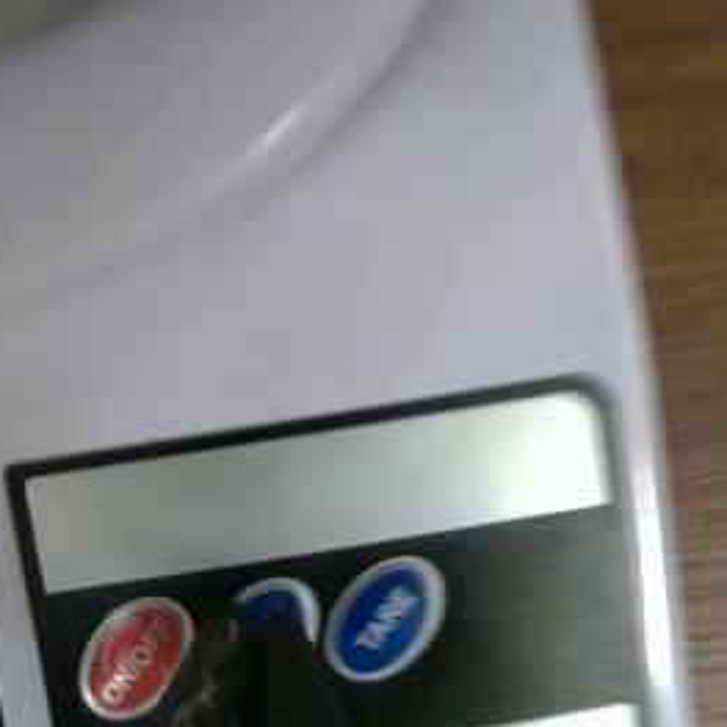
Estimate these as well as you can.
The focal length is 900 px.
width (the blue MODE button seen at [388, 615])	0.012 meters
